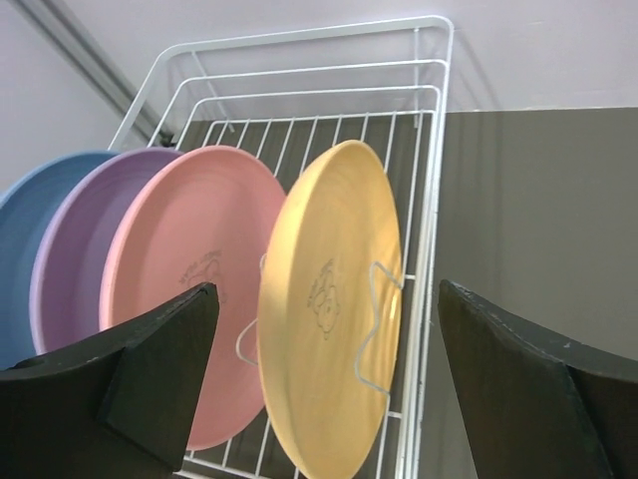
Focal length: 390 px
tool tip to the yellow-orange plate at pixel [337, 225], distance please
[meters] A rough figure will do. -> 0.08
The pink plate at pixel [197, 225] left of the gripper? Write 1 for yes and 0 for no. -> 1
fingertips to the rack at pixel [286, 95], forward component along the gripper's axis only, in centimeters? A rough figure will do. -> 34
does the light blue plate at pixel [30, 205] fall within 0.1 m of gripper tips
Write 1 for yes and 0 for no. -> 0
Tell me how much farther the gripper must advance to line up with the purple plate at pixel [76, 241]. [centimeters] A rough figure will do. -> 6
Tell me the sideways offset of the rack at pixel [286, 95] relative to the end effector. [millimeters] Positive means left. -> +49
